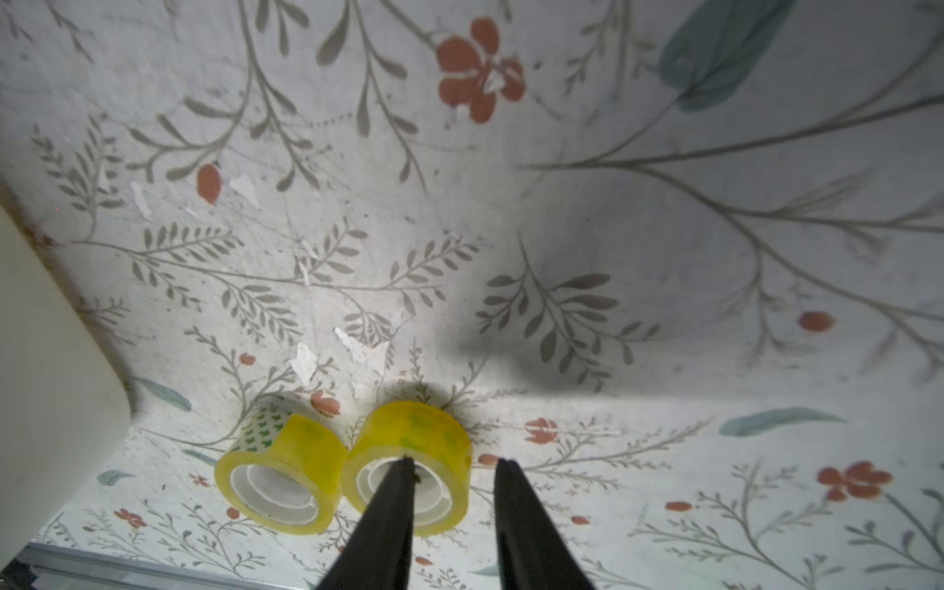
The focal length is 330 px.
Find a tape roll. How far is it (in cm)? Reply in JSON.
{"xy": [280, 486], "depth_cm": 13.8}
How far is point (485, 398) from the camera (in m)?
0.115
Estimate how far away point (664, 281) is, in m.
0.088
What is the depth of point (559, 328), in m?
0.098
